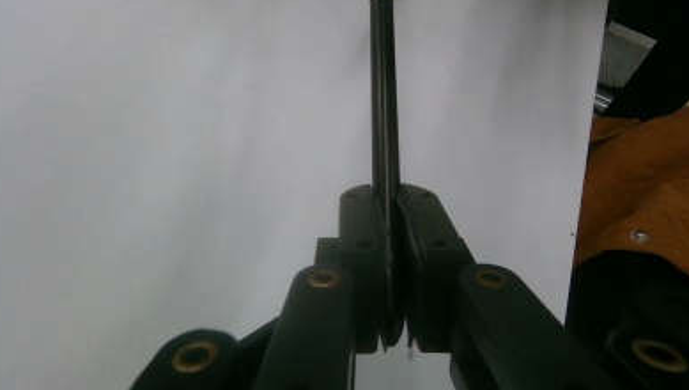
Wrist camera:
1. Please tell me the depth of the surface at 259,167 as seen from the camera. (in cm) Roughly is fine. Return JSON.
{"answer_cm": 19}
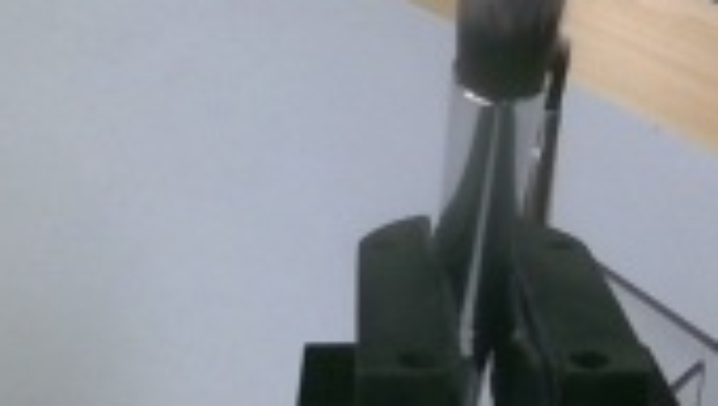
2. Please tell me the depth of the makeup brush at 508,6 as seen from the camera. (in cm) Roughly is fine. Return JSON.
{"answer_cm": 8}
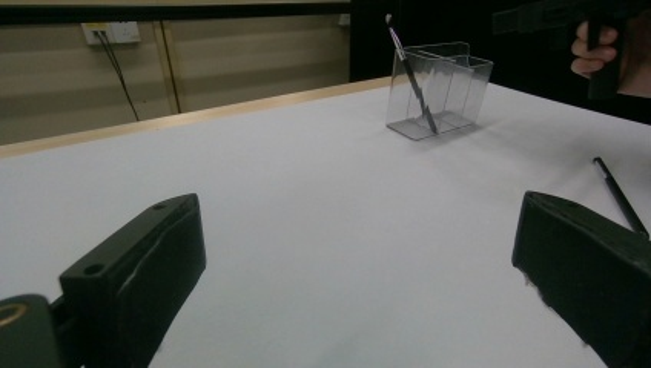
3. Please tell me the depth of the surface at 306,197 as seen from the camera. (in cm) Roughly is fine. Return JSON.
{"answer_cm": 31}
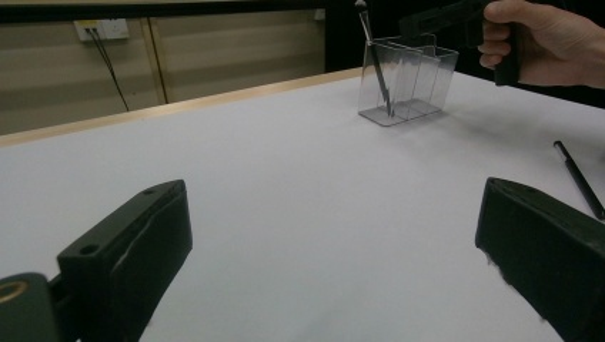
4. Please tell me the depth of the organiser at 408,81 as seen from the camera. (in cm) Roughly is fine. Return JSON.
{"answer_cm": 39}
